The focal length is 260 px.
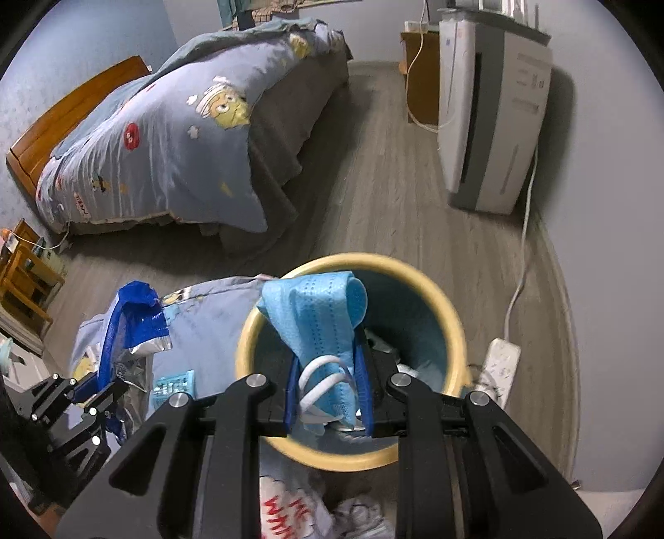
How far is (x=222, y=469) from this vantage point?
0.133ft

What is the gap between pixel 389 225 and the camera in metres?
0.703

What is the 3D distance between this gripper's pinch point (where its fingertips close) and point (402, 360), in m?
0.352

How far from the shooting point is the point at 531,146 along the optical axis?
44.9 centimetres

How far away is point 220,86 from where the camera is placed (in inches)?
14.88

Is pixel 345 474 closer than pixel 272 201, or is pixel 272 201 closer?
pixel 345 474

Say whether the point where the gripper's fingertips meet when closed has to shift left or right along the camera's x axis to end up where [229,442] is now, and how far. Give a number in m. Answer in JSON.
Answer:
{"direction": "left", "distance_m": 0.025}

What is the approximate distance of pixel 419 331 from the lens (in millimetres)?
341

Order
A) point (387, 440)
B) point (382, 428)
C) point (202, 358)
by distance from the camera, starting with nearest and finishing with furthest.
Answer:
point (382, 428) < point (387, 440) < point (202, 358)

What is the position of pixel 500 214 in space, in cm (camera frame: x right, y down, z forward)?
(54.9, -18.3, 66.6)

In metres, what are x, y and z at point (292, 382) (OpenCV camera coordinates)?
(-0.012, 0.037, 0.078)

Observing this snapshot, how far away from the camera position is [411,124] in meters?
1.069

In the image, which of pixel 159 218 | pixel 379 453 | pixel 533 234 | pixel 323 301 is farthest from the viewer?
pixel 159 218

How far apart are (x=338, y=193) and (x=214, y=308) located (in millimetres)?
602

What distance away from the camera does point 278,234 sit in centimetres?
69.3

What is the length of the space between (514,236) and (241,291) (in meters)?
0.743

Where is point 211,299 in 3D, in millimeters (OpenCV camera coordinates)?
(-176, 42, 354)

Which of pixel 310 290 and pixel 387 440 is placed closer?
pixel 310 290

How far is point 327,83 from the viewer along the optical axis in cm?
106.2

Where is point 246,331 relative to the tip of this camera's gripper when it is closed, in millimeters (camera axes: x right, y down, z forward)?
(-100, 35, 161)

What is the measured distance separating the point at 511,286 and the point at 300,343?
0.646 meters

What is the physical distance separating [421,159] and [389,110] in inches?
22.40

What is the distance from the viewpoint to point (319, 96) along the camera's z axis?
98.5cm

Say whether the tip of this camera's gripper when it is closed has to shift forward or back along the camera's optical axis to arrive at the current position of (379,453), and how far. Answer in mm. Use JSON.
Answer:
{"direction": "forward", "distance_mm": 67}

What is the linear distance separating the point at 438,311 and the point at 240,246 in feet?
1.866

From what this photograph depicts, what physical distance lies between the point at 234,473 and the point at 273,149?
717 mm

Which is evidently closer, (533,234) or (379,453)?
(379,453)
